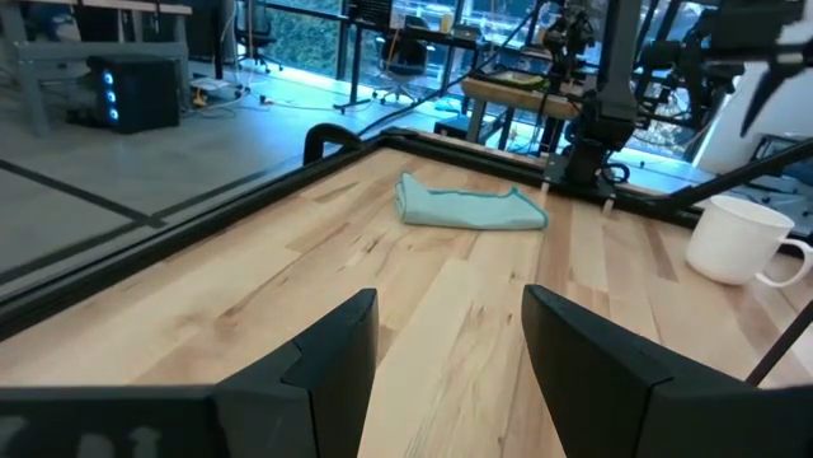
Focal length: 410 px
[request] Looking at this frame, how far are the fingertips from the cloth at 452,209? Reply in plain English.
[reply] Straight-line range from the fingertips to the cloth at 452,209: 0.446 meters.
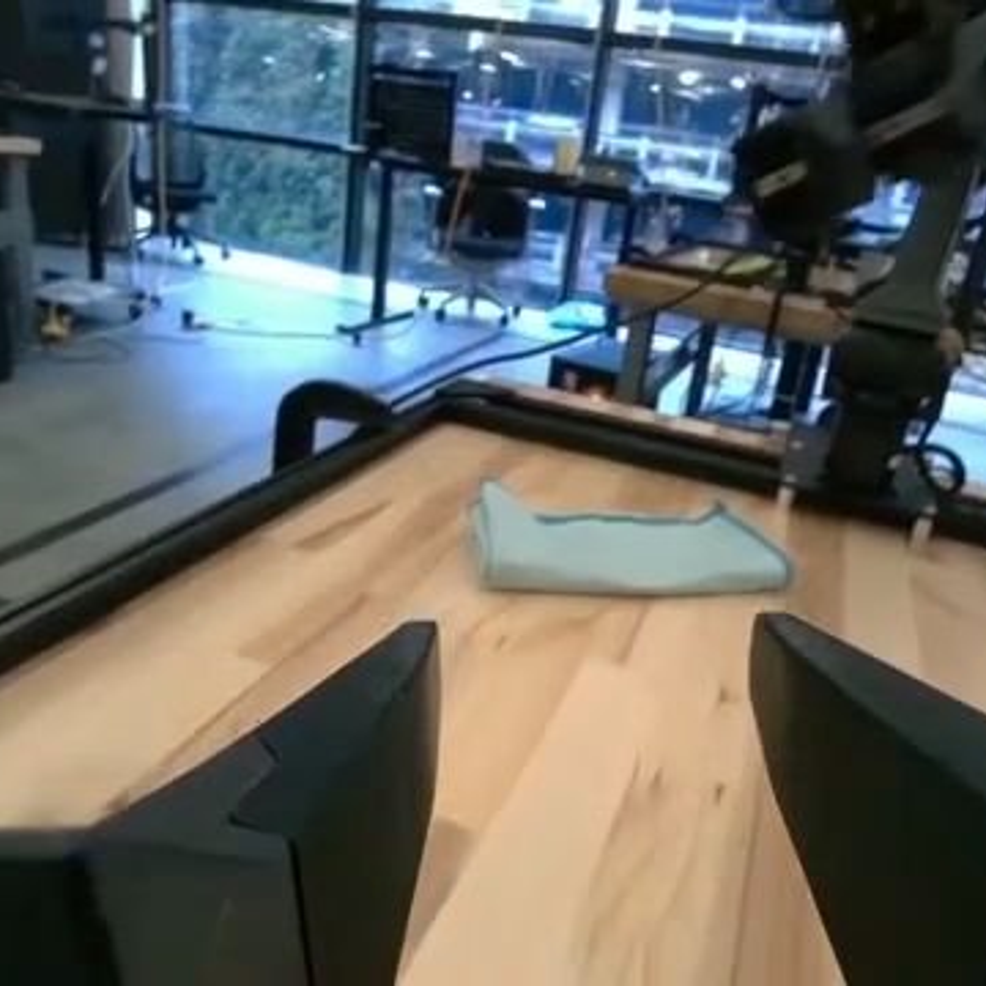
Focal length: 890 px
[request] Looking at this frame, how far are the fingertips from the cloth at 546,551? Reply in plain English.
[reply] Straight-line range from the fingertips to the cloth at 546,551: 0.438 meters.
